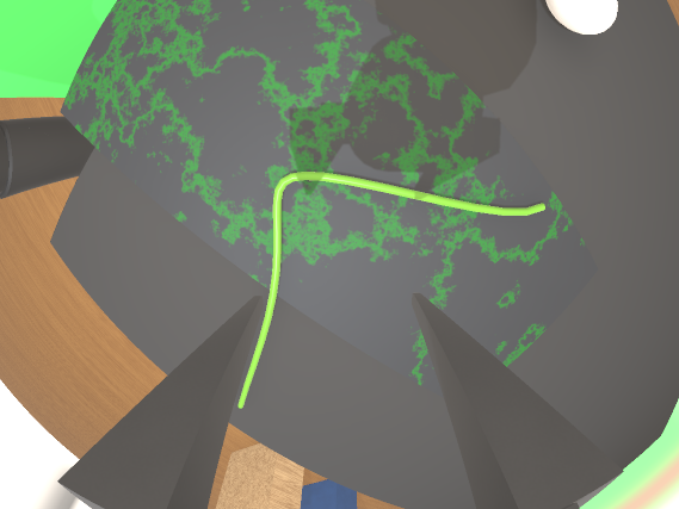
up or down in the cam view to aim at the point at [384, 51]
Tell me briefly.
Answer: In the picture, up.
If I wanted my jaws lined up with the ball, how far would I slide sideways? Tell me briefly.
Answer: About 16.0 cm right, I think.
How deep is the ball relative to the fingertips, in the gripper's pointing direction? Tell me briefly.
Answer: 5.1 cm forward.
What's the along-axis gap between the gripper tips and the point at [384, 51]? Tell me briefly.
Answer: Roughly 8.7 cm ahead of the tips.
